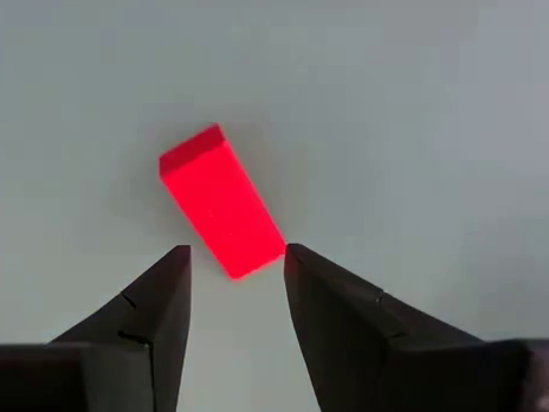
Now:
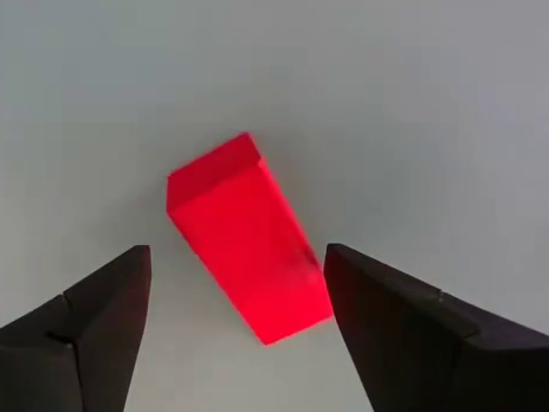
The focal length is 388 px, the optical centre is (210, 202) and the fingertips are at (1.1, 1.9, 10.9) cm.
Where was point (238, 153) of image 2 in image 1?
[211, 139]
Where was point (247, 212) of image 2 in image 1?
[218, 178]
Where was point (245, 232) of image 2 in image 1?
[218, 193]
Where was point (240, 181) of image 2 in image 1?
[214, 157]
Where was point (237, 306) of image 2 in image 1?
[213, 251]
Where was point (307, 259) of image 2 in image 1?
[264, 215]
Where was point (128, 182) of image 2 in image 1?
[132, 161]
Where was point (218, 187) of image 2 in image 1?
[198, 160]
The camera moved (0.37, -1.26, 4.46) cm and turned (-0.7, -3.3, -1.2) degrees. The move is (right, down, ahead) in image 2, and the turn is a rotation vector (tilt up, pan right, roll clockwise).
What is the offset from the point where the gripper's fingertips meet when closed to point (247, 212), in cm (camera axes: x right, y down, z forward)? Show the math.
Match in image 1: (218, 178)
Lens distortion: small
Corrected for the turn = (218, 178) rotated by (0.7, 3.3, 1.2) degrees = (241, 174)
Shift in y = 174 - 212 = -38 px
Pixels from centre = 174 - 202 = -28 px
Depth = (focal length · move down - pixels from centre · move ahead) / shift = (388 · (-1.26) - (-28) · 4.46) / (-38) = (-488.88 - (-124.88)) / (-38) = -364 / (-38) = 9.6 cm
Right of the camera = (x - centre x) · depth / focal length = (247 - 210) · 9.6 / 388 = 0.9 cm
Down from the camera = (y - centre y) · depth / focal length = (212 - 202) · 9.6 / 388 = 0.2 cm
Offset = (right, down, depth) - fingertips = (0.9, 0.2, 9.6) - (1.1, 1.9, 10.9) = (-0.2, -1.7, -1.3) cm
Between the fingers? no
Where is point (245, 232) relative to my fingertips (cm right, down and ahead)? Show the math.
Match in image 1: (218, 193)
Lens distortion: small
Corrected for the turn = (218, 193) rotated by (0.7, 3.3, 1.2) degrees = (241, 189)
Shift in y = 189 - 232 = -43 px
Pixels from centre = 189 - 202 = -13 px
Depth = (focal length · move down - pixels from centre · move ahead) / shift = (388 · (-1.26) - (-13) · 4.46) / (-43) = (-488.88 - (-57.98)) / (-43) = -430.9 / (-43) = 10.0 cm
Right of the camera = (x - centre x) · depth / focal length = (245 - 210) · 10.0 / 388 = 0.9 cm
Down from the camera = (y - centre y) · depth / focal length = (232 - 202) · 10.0 / 388 = 0.8 cm
Offset = (right, down, depth) - fingertips = (0.9, 0.8, 10.0) - (1.1, 1.9, 10.9) = (-0.2, -1.1, -0.9) cm
Between the fingers? maybe
